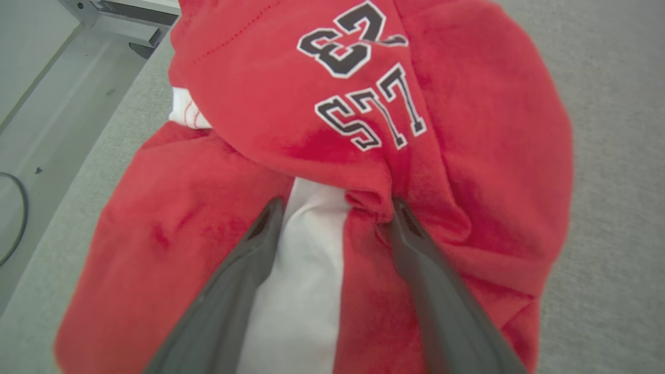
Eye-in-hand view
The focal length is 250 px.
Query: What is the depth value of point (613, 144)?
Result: Estimated at 0.117 m.
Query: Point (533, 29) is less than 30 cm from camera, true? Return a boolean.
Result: true
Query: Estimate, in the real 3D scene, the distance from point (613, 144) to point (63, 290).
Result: I'd say 0.277 m.
